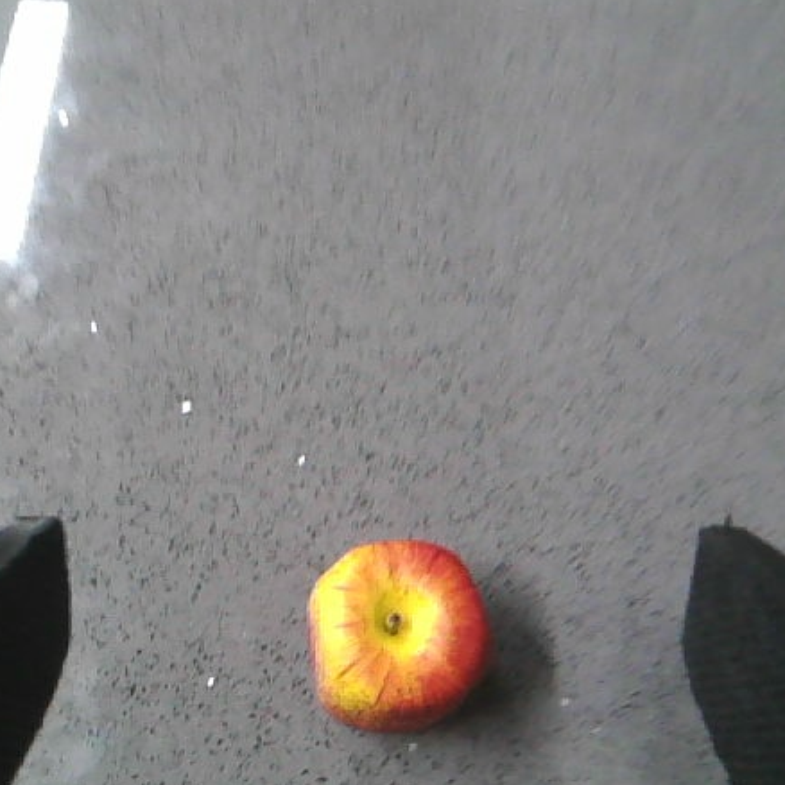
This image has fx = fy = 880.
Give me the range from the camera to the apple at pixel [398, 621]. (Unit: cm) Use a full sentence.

The distance from the camera to the apple at pixel [398, 621] is 32cm.

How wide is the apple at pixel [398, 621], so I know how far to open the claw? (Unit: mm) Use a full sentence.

A gripper closing on the apple at pixel [398, 621] needs an opening of about 63mm.

